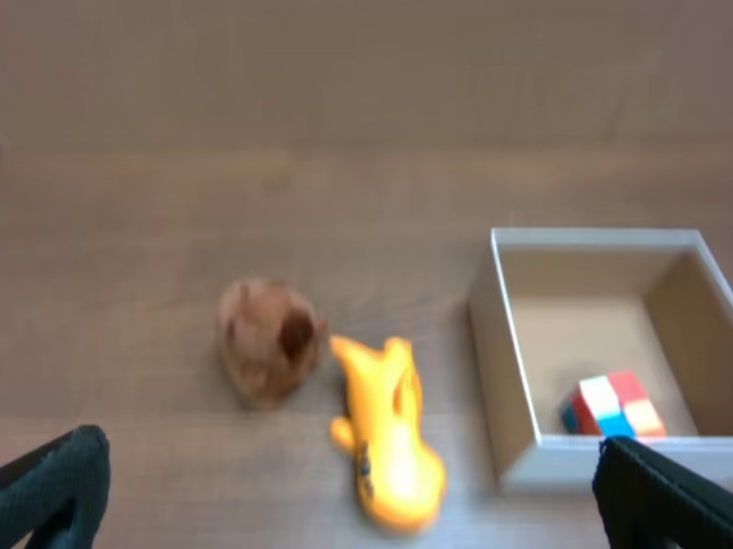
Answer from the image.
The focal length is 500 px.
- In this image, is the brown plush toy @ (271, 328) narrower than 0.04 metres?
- no
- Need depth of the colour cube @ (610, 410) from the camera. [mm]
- about 388 millimetres
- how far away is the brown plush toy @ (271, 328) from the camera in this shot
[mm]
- about 372 millimetres
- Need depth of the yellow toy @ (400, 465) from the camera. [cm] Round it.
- about 35 centimetres
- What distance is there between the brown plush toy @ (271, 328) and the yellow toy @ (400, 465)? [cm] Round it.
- about 14 centimetres
